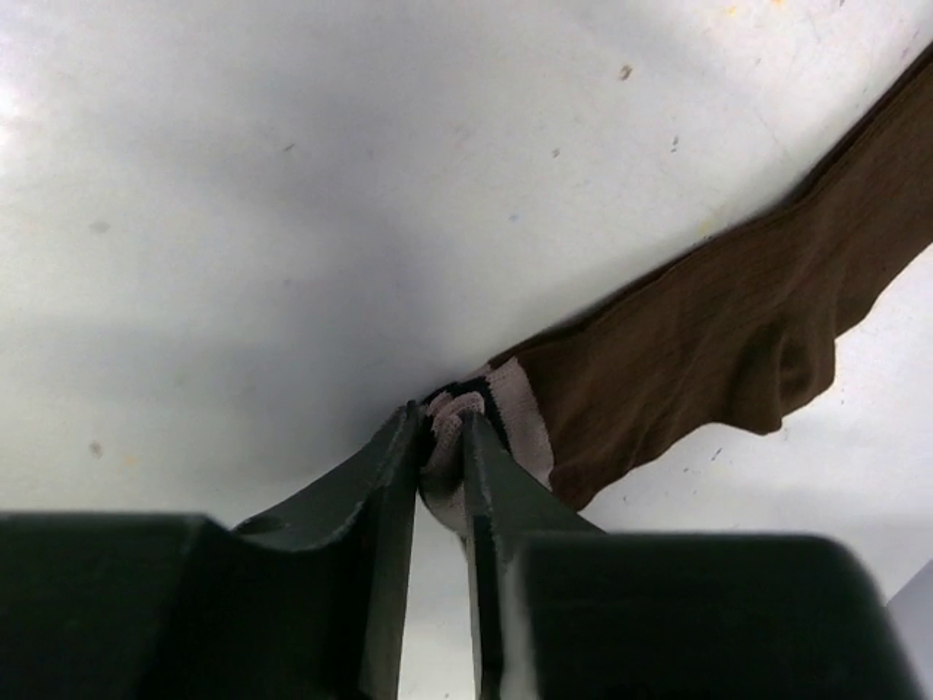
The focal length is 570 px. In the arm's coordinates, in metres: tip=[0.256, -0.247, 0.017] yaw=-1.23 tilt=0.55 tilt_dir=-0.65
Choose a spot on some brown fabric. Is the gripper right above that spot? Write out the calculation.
Brown fabric: pixel (723, 336)
Going straight down, the gripper lands at: (441, 421)
Gap right in the image ≈ 0.102 m
Gap up in the image ≈ -0.001 m
Image right, in the arm's axes = (cos(yaw), sin(yaw)) = (cos(-1.23), sin(-1.23)) = (0.334, -0.942)
Image up, in the arm's axes = (-sin(yaw), cos(yaw)) = (0.942, 0.334)
Move = gap right × image right + gap up × image up = 0.102 × (0.334, -0.942) + (-0.001) × (0.942, 0.334) = (0.033, -0.096) m
New position = tip + move = (0.256, -0.247) + (0.033, -0.096) = (0.289, -0.343) m
Length of the move = √(0.033² + (-0.096)²) = 0.102 m
Lined up (within 0.02 m)? 0.102 ≥ 0.02, so no
